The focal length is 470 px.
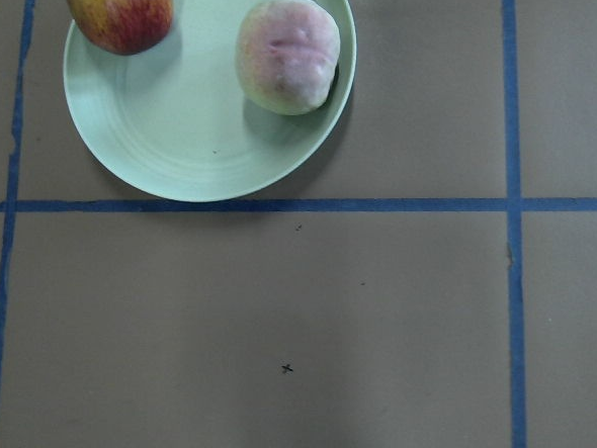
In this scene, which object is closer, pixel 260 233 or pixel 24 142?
pixel 260 233

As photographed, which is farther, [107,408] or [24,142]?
[24,142]

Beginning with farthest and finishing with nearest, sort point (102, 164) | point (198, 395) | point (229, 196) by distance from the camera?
point (102, 164)
point (198, 395)
point (229, 196)

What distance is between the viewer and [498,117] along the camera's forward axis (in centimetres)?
35.6

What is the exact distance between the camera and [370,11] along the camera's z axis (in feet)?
1.23

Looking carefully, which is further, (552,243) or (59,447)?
(59,447)

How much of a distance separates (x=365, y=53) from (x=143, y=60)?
18.2 cm

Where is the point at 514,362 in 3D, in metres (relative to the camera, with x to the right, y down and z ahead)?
(0.156, 0.100, 0.339)

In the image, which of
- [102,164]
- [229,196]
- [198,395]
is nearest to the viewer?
[229,196]

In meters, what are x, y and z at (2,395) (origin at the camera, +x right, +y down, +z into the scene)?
(-0.240, 0.139, 0.377)

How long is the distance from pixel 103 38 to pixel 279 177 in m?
0.16

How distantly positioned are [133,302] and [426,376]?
233mm

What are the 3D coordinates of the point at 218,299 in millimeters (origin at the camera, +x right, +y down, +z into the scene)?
(-63, 59, 366)

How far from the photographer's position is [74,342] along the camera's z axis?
1.230 ft

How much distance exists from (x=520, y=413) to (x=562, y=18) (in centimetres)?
29.7

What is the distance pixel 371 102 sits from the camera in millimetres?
367

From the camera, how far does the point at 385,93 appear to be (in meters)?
0.37

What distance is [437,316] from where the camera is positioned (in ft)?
1.14

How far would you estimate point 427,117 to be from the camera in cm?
36.2

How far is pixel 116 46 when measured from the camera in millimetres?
341

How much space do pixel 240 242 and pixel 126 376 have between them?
0.14m

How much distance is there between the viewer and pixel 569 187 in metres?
0.35

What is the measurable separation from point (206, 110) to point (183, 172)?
0.177 ft
